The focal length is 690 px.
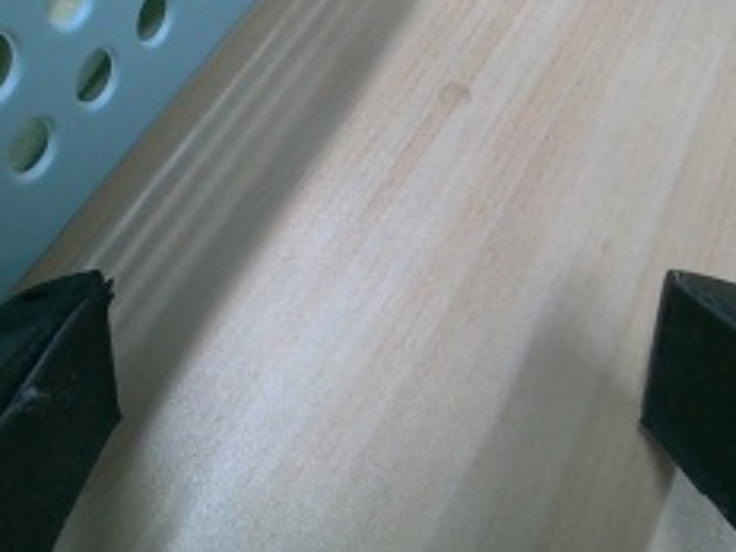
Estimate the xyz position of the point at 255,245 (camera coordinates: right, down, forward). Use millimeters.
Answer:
(-19, -5, 114)

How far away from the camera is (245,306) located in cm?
10.8

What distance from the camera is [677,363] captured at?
0.087 metres

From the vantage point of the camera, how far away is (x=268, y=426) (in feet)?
0.327

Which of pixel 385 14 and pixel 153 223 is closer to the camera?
pixel 153 223

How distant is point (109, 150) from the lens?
11.1 centimetres

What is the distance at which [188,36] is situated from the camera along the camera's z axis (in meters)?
0.119

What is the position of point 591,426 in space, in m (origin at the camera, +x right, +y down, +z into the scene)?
(0.033, 0.022, 0.105)

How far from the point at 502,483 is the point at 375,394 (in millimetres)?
22

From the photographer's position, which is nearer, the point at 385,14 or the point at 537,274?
the point at 537,274

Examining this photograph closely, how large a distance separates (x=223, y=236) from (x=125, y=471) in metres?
0.040

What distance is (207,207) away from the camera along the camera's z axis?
0.116 metres

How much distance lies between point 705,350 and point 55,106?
0.292 feet

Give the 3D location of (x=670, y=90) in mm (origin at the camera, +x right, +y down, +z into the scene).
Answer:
(59, -37, 139)

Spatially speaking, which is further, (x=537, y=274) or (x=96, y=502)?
(x=537, y=274)

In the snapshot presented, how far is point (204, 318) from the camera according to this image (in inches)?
4.20

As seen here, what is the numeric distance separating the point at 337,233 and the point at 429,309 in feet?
0.066

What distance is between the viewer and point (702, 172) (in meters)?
0.130

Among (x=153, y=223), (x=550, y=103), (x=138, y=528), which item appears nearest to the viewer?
(x=138, y=528)

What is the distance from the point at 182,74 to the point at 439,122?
4.8cm

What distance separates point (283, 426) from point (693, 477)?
0.180ft

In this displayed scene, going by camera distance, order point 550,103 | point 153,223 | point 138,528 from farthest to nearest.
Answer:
point 550,103
point 153,223
point 138,528

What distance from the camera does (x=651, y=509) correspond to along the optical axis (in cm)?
10.0
